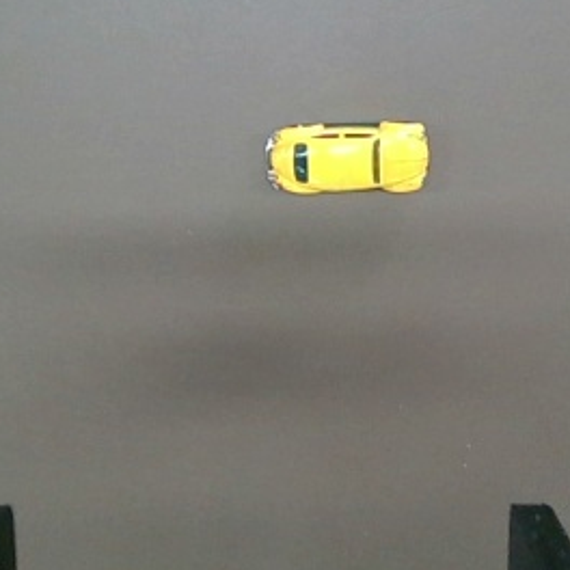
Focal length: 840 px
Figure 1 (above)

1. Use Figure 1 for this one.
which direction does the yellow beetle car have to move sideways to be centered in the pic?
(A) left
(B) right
A
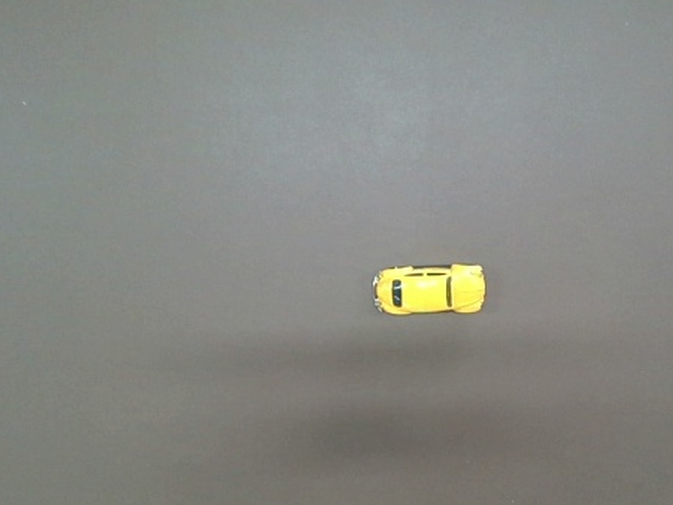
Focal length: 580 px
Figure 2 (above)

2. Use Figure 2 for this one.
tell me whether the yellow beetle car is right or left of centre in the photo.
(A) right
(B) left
A
